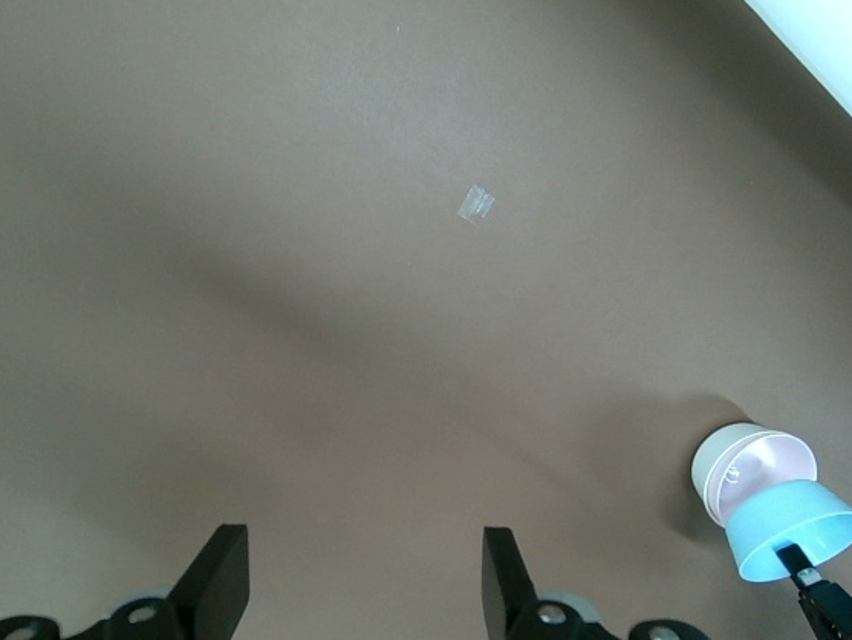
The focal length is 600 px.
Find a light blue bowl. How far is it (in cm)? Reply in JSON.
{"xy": [797, 512], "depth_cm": 52.1}
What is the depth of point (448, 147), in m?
0.523
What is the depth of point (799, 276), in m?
0.594
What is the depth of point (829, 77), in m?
0.530
